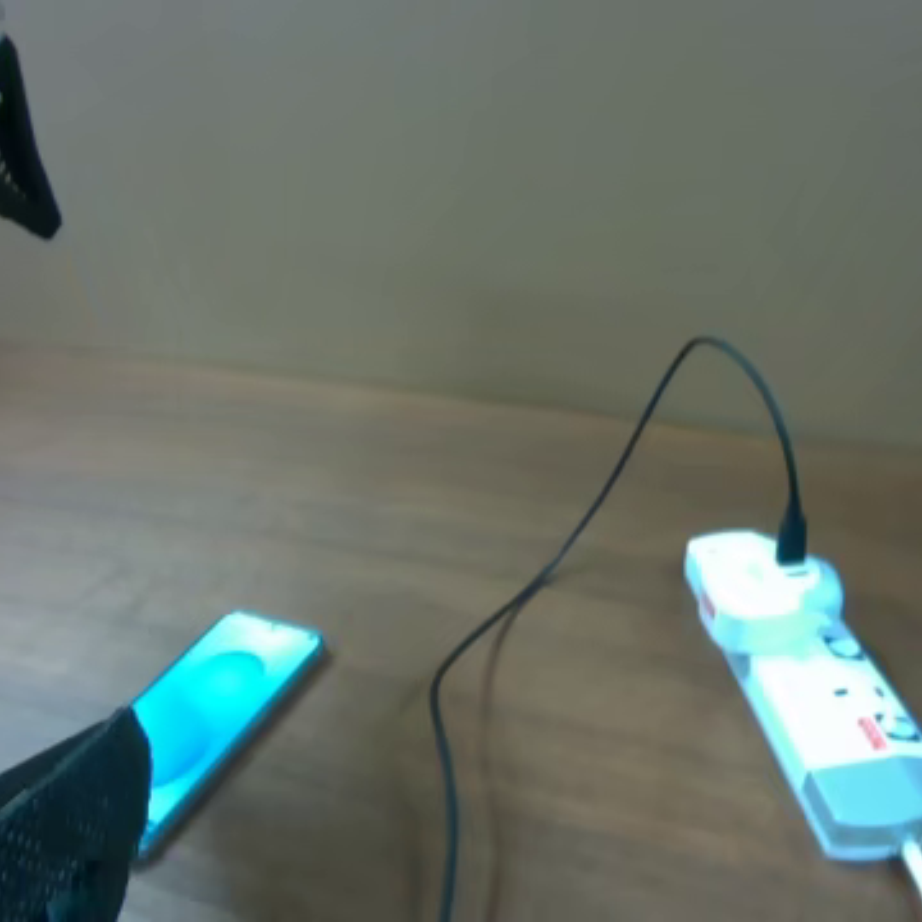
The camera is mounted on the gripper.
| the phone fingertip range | 39.0 cm |
